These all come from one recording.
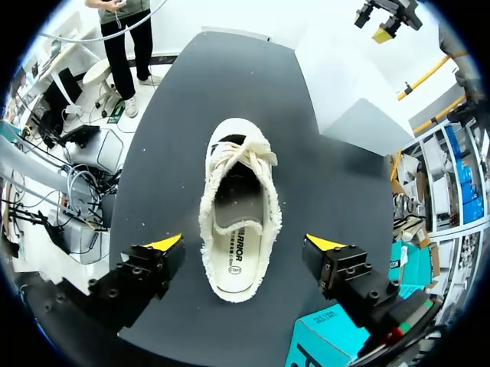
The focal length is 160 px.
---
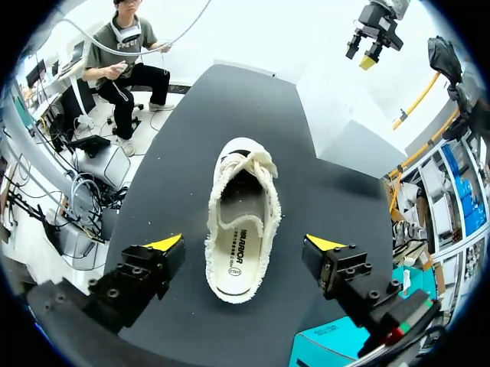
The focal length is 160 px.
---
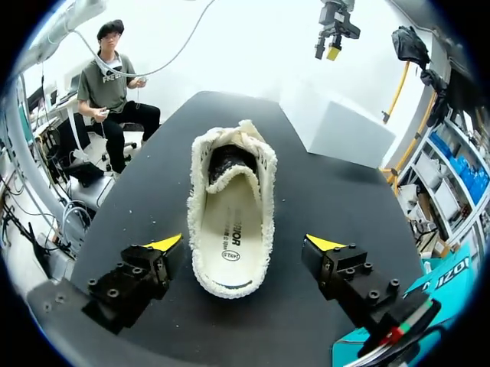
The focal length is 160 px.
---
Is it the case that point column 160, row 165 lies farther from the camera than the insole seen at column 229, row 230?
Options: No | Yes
Yes
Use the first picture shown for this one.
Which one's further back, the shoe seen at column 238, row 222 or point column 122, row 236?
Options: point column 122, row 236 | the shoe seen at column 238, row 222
point column 122, row 236
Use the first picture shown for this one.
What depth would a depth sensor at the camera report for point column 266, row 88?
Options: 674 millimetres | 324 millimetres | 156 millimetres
324 millimetres
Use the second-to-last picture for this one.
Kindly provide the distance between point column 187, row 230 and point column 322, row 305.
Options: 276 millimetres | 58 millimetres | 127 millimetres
276 millimetres
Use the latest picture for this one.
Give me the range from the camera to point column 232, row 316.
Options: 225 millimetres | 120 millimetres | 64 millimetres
120 millimetres
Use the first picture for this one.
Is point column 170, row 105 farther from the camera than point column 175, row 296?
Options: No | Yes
Yes
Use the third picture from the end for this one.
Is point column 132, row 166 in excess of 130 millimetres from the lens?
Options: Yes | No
Yes
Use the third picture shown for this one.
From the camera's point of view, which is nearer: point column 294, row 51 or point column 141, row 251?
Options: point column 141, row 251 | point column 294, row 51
point column 141, row 251
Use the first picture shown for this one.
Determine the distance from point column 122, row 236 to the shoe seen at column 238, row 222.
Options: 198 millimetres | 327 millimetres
198 millimetres
